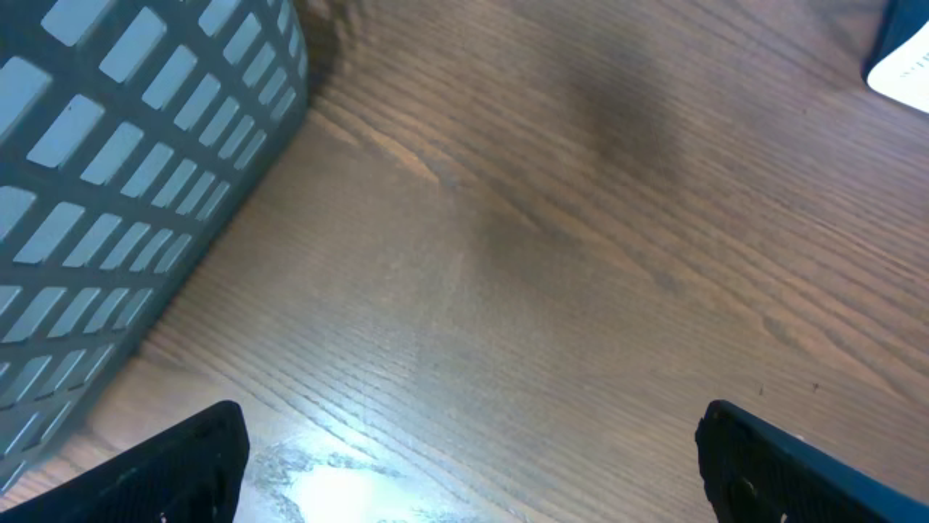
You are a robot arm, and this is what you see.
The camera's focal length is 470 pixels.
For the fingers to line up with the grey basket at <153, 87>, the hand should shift 0.12 m to the left.
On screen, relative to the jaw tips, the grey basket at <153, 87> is higher.
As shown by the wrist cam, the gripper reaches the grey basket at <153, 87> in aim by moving up.
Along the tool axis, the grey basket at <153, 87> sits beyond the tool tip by 0.12 m.
